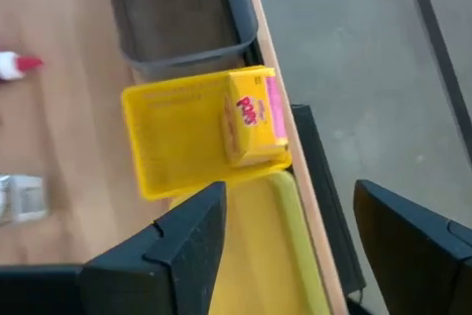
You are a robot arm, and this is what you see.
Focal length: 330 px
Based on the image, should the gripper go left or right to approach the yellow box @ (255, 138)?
left
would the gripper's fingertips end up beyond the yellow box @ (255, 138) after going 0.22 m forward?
yep
